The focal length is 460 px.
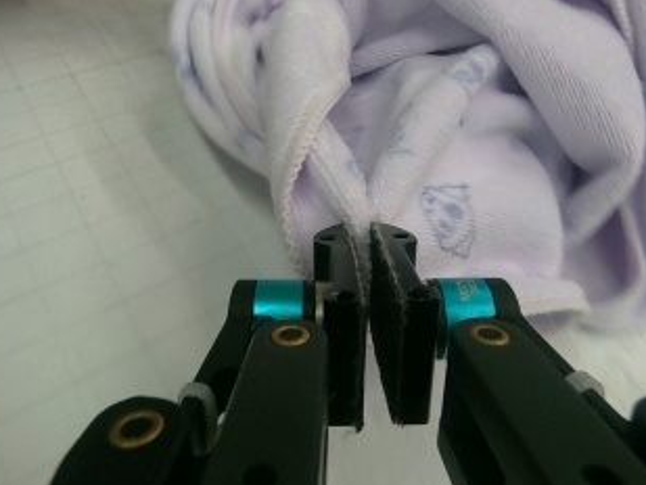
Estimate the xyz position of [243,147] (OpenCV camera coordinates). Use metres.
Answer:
(-0.033, -0.039, 0.187)

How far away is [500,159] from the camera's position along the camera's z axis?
0.561 feet

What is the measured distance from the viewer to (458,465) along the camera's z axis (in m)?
0.07

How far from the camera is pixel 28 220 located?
0.573ft

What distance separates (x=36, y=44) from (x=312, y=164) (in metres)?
0.20

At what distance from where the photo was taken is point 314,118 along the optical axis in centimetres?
12.8

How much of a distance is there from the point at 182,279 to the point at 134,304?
0.02m

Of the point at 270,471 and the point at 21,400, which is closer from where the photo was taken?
the point at 270,471

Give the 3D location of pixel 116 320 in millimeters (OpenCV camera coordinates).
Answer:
(-72, 27, 155)

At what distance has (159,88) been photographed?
23.0 centimetres

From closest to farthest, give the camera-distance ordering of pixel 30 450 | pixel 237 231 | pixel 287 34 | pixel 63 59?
pixel 30 450 → pixel 287 34 → pixel 237 231 → pixel 63 59

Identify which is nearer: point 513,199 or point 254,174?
point 513,199

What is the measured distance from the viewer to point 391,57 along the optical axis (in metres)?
0.20

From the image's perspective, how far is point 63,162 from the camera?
194 mm

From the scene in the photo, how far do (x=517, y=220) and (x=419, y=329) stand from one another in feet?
0.32

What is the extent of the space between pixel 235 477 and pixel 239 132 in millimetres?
154

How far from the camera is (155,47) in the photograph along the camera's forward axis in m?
0.25

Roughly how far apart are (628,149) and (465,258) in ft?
0.22

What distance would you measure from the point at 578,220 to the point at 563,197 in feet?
0.03

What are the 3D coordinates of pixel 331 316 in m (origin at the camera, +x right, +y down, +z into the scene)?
(0.001, 0.013, 0.079)

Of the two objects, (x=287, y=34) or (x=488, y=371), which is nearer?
(x=488, y=371)

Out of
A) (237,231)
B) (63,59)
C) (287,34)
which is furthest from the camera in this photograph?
(63,59)

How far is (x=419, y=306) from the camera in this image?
7.7 centimetres
